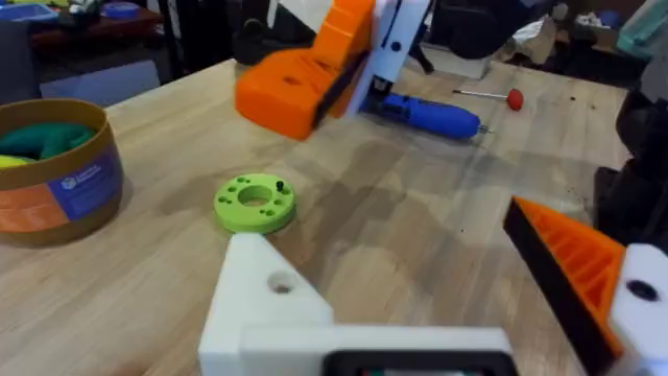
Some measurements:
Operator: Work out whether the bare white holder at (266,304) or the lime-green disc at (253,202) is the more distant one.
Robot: the lime-green disc
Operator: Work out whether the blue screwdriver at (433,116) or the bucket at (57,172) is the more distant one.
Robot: the blue screwdriver
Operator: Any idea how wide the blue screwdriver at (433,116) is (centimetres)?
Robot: 5 centimetres
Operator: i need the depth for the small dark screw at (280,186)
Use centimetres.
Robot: 42 centimetres
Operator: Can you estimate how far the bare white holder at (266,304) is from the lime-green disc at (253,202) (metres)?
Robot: 0.32 metres
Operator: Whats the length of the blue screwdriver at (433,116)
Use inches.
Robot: 6 inches
